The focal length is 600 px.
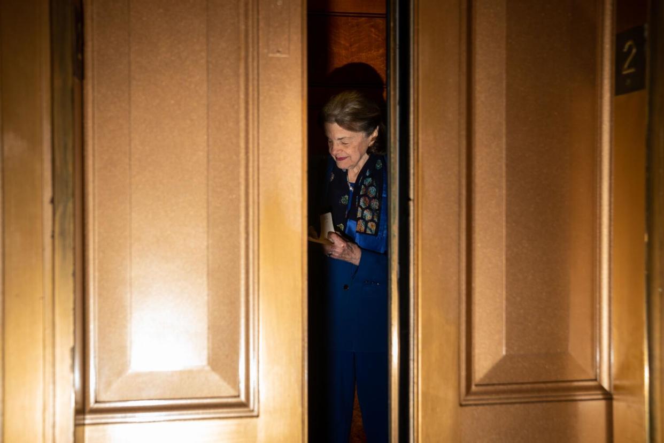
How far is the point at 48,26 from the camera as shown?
55.3 inches

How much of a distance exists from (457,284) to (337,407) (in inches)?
36.9

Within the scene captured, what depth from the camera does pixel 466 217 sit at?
1.59m

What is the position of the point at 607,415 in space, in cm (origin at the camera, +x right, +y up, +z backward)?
(76, -54, -166)

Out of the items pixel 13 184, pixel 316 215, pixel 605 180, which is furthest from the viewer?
pixel 316 215

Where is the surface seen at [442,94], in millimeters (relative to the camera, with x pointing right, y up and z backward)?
(290, 332, -1575)

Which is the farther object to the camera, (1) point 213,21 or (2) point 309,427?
(2) point 309,427

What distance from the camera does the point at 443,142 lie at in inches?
62.1

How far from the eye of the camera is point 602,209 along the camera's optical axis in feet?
5.43

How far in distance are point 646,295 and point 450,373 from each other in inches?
21.7

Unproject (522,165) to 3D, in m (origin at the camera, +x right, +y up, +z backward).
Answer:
(0.51, 0.15, -1.62)

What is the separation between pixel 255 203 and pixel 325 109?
0.93 meters

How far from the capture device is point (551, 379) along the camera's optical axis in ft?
5.39

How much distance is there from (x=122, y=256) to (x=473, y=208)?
0.91 metres

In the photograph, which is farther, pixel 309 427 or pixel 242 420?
pixel 309 427

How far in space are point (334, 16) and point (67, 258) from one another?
2020mm

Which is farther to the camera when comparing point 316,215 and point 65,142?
point 316,215

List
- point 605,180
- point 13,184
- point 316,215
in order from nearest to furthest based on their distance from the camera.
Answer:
1. point 13,184
2. point 605,180
3. point 316,215

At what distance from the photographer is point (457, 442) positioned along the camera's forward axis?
1599mm

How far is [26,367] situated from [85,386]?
5.7 inches

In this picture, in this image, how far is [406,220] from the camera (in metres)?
1.58

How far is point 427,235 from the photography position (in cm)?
158

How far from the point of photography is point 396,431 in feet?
5.23
